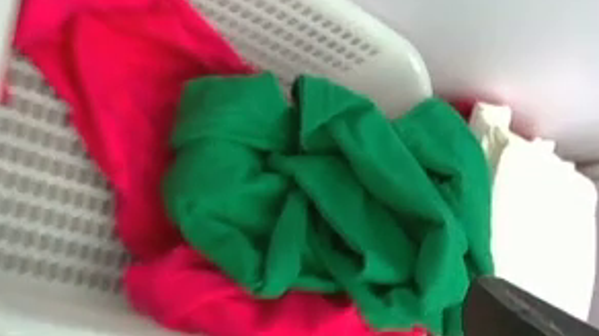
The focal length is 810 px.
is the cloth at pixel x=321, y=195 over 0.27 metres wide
no

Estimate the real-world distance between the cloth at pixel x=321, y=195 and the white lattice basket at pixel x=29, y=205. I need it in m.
0.173 metres

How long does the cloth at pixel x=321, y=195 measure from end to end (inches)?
8.4 inches

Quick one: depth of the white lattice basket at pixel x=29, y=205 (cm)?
47.3 centimetres

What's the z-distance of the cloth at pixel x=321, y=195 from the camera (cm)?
48.8 centimetres

